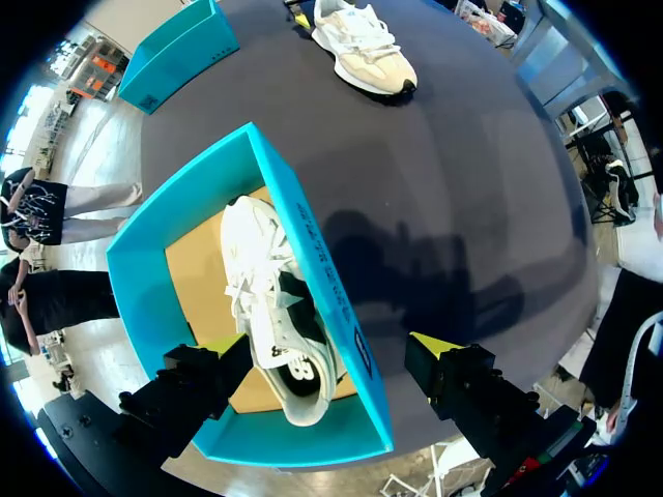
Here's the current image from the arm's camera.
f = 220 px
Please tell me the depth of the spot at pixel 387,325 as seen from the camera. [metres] about 0.299 m
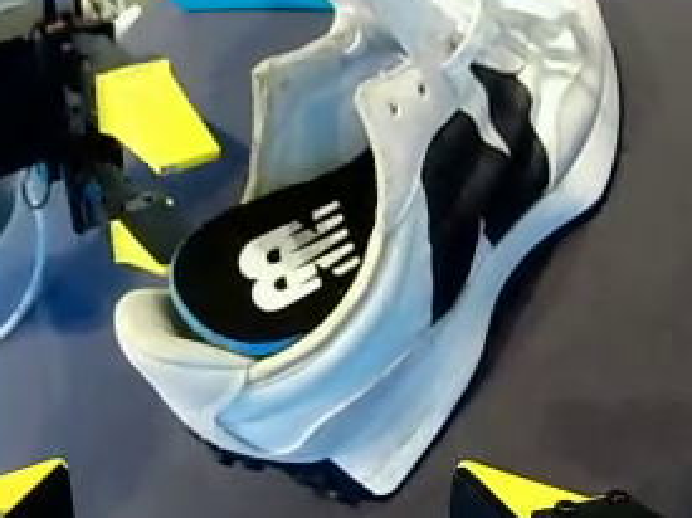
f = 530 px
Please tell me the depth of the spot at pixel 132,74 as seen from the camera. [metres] about 0.159 m
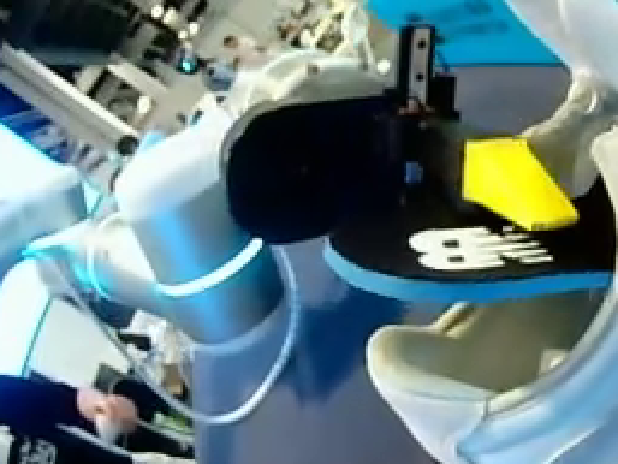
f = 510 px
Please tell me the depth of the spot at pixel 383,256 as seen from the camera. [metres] about 0.143 m
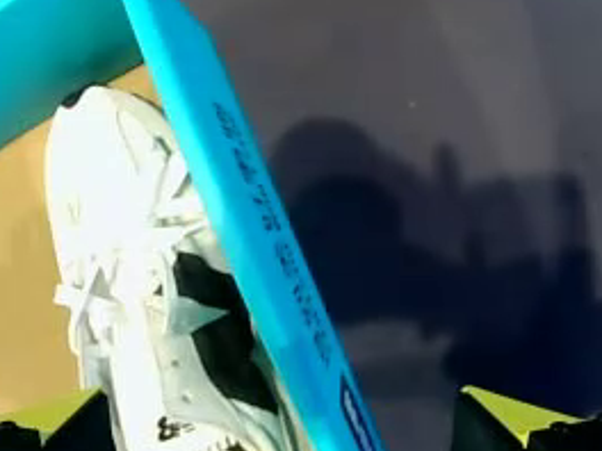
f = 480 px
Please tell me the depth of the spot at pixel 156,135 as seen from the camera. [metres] about 0.243 m
